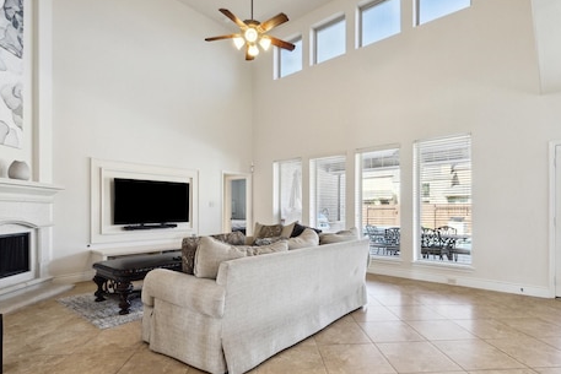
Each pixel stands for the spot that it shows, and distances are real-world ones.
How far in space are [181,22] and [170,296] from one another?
6.15 m

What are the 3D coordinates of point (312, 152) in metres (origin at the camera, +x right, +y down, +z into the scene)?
(0.68, -0.69, 6.65)

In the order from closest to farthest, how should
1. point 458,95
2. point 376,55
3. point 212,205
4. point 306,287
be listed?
point 306,287
point 458,95
point 376,55
point 212,205

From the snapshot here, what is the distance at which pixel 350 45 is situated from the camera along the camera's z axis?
6.20 metres

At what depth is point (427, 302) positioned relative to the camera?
376cm

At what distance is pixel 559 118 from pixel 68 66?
702 centimetres

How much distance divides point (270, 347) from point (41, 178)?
429 centimetres

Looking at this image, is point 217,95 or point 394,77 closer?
point 394,77

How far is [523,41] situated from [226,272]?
15.9ft

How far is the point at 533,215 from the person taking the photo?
4057 millimetres

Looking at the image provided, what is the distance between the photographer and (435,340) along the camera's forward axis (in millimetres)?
2653

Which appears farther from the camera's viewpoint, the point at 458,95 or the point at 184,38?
the point at 184,38

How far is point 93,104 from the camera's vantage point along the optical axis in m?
5.45

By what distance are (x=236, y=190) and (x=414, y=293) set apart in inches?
307

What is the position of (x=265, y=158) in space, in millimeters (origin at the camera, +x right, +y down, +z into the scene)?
(-333, -636, 7581)

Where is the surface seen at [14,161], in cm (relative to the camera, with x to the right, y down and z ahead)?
(-345, -31, 425)

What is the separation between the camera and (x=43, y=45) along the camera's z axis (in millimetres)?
4869

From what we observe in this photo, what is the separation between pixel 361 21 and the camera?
623 cm

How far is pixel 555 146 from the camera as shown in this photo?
3.96m

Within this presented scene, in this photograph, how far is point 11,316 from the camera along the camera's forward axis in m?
3.38

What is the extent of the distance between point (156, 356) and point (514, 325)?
338 centimetres

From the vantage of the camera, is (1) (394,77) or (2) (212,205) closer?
(1) (394,77)

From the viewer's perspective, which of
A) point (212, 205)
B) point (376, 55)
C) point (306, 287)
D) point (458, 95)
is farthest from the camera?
point (212, 205)
